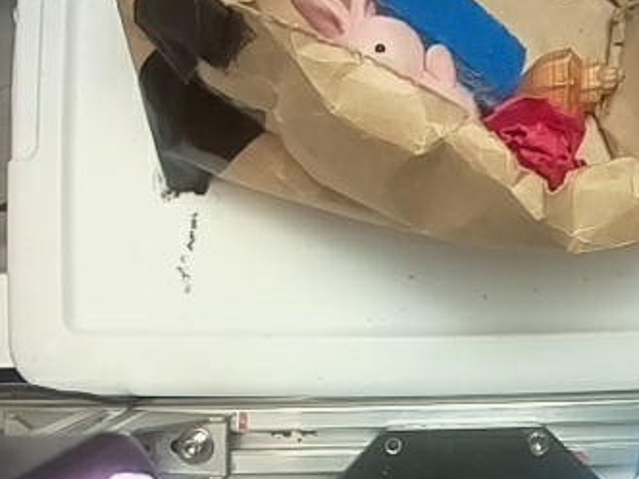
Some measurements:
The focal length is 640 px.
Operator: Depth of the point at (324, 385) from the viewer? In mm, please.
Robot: 271 mm
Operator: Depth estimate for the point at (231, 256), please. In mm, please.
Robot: 277 mm
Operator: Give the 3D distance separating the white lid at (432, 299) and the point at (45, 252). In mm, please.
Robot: 170 mm
